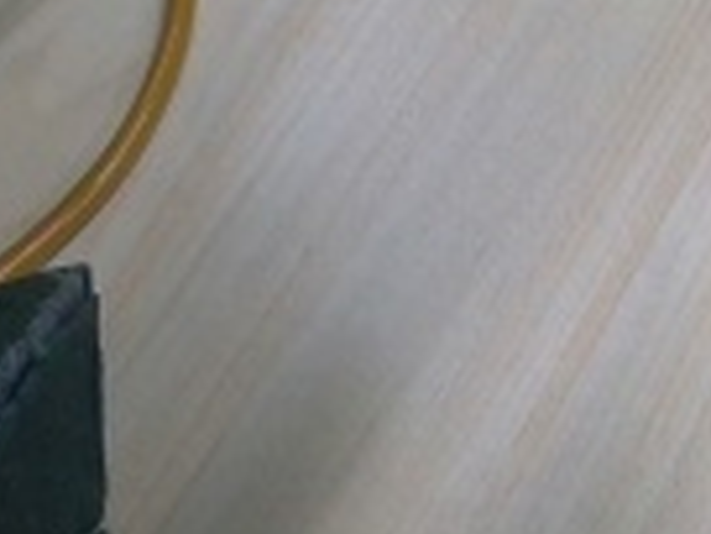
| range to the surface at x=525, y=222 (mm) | 180 |
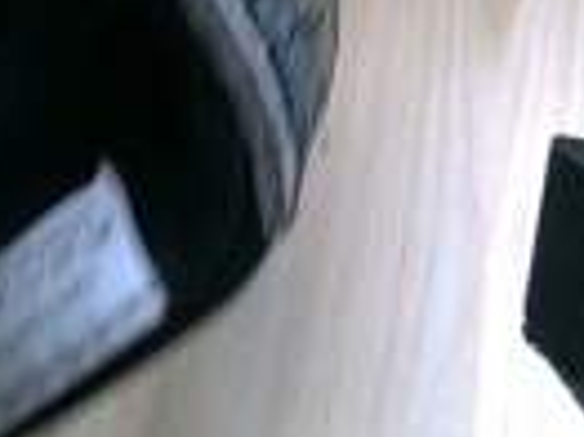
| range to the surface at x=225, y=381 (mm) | 197 |
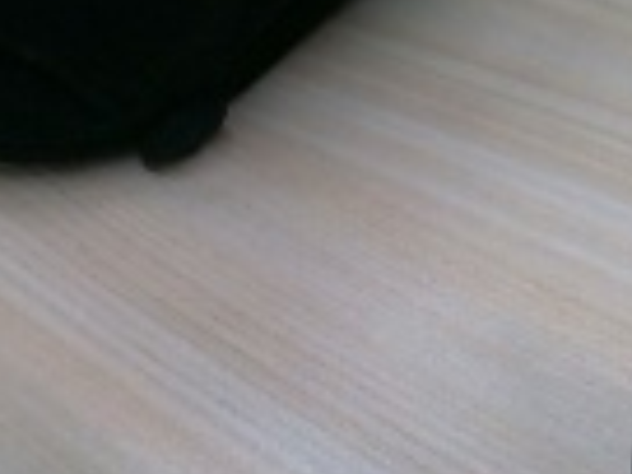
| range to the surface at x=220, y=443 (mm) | 144 |
